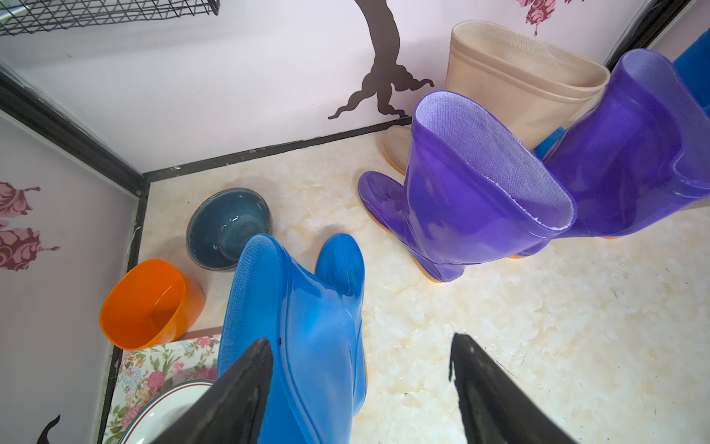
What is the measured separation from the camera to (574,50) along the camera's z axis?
60.3 cm

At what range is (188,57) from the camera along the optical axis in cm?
40.7

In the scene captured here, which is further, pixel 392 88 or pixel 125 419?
pixel 392 88

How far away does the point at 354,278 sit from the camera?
0.383 m

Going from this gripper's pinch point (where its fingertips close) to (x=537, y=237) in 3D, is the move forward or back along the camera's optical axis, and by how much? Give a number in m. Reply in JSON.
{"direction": "forward", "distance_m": 0.096}

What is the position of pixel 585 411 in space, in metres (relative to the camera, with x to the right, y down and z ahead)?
(0.323, 0.264, 0.351)

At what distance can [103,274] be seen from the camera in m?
0.467

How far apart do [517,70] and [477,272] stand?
0.979 feet

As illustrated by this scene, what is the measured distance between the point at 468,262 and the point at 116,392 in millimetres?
533

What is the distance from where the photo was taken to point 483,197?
211 mm

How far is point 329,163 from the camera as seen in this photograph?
1.793ft

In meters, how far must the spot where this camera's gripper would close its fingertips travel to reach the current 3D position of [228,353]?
0.108

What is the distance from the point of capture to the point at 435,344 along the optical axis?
39.3cm

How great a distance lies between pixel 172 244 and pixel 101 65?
0.289 meters

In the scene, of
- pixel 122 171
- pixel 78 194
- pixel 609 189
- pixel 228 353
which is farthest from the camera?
pixel 122 171

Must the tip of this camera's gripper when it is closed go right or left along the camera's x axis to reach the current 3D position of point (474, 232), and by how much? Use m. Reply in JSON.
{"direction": "right", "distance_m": 0.112}

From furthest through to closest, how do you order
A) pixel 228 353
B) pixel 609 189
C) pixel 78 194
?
1. pixel 78 194
2. pixel 609 189
3. pixel 228 353

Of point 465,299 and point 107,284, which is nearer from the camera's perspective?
point 465,299

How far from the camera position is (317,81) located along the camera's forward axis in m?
0.500

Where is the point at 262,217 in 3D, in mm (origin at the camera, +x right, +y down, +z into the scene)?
(-174, 8, 456)

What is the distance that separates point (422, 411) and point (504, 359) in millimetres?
146

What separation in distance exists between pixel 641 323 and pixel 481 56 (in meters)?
0.469

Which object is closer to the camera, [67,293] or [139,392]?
[139,392]

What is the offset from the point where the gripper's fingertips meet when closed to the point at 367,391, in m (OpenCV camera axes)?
(0.014, 0.200, 0.275)

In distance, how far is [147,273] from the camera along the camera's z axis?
39.7cm

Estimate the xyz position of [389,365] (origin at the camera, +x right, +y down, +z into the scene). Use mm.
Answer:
(49, 220, 383)

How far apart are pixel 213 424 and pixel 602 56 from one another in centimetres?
97.4
